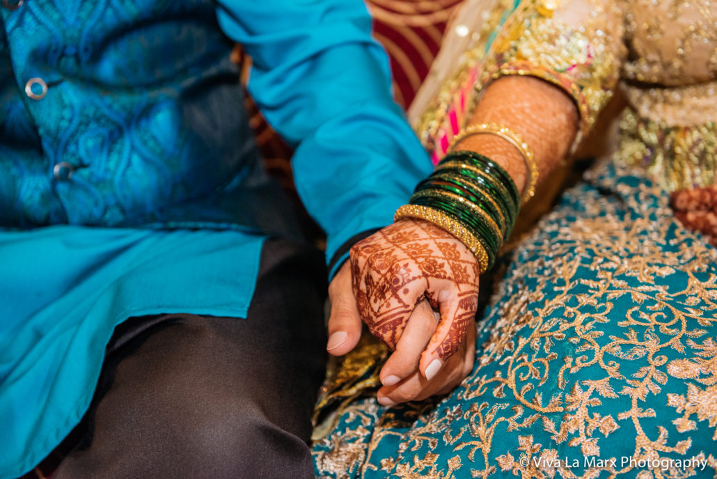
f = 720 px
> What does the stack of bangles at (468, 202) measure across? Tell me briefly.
6.8 cm or so.
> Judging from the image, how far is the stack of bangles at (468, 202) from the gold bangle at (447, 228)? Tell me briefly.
Just about 2.6 cm.
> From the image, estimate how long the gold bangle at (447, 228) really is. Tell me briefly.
around 6.5 cm
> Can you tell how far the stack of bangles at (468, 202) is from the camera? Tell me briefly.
48.8 cm.
